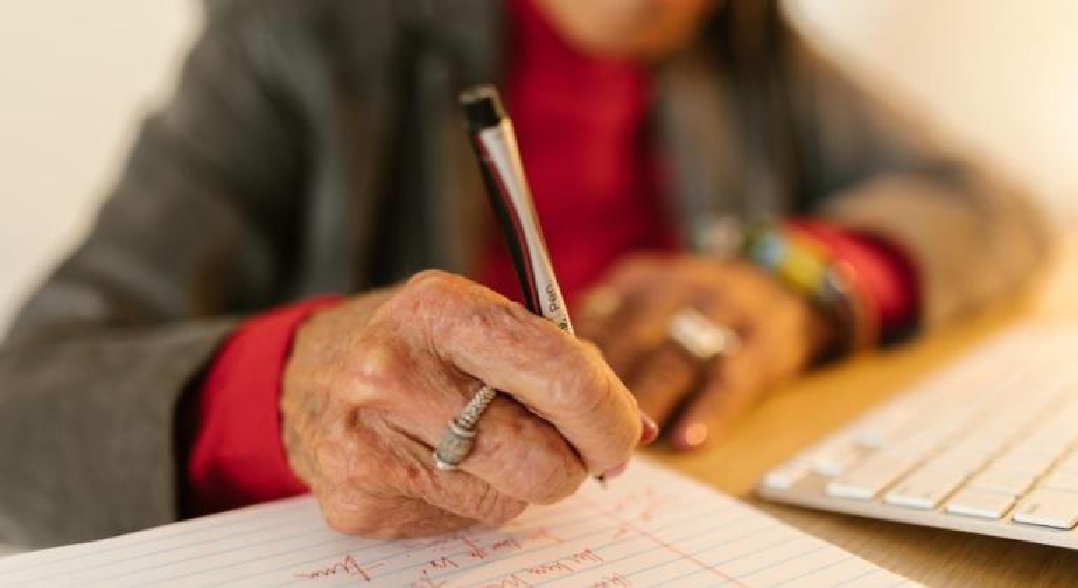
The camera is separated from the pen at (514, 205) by 34.6cm.
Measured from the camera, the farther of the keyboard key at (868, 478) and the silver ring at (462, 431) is the keyboard key.
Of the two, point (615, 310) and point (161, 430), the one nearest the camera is point (161, 430).
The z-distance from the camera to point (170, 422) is 41.3cm.
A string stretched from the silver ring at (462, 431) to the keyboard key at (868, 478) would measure 14.7cm.
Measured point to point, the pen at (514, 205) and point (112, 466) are 17.5cm apart.
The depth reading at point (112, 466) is 41.7cm.
